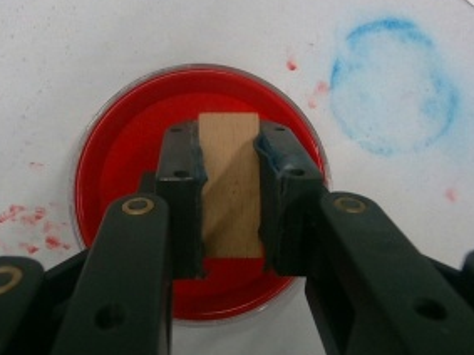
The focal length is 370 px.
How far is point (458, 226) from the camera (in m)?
0.124
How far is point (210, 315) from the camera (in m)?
0.106
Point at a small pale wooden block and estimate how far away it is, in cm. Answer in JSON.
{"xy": [226, 129], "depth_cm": 9.8}
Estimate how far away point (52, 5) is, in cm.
12.8
